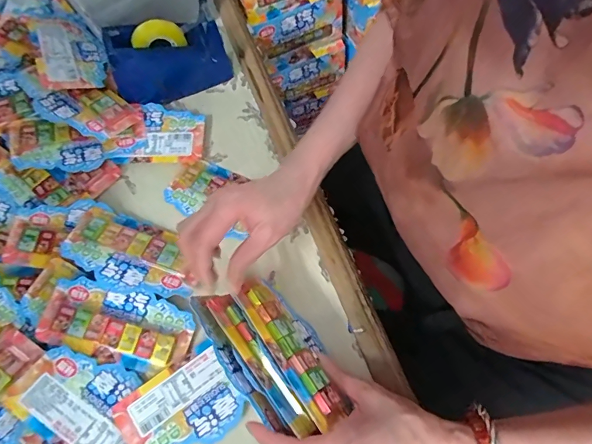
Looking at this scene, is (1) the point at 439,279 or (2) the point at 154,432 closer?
(1) the point at 439,279

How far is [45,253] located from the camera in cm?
41.5

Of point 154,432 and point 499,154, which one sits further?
point 154,432

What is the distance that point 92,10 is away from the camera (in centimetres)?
43.9

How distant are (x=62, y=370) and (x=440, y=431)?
0.334m

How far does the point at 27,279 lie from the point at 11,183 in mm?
118

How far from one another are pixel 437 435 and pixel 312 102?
596 millimetres

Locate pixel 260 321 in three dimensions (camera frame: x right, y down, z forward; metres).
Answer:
(-0.030, 0.084, 0.336)

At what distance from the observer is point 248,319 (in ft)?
1.099

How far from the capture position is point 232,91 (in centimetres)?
50.3

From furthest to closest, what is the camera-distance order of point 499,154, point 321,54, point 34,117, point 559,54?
point 321,54 → point 34,117 → point 499,154 → point 559,54

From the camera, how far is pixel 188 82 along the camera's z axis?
1.610 ft

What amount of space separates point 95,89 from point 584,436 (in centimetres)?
56.0

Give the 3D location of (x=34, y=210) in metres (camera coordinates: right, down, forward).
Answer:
(-0.285, -0.013, 0.434)

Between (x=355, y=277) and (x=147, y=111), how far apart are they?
12.62 inches

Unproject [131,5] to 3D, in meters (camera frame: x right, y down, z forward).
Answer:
(-0.189, -0.248, 0.458)

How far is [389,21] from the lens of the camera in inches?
13.88

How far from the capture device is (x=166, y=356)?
1.243ft

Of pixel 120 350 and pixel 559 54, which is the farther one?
pixel 120 350

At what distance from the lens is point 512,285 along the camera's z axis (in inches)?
9.14

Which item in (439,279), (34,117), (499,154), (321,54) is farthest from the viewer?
(321,54)

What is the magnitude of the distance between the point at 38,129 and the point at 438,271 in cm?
45.4

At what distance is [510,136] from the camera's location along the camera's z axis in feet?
0.620
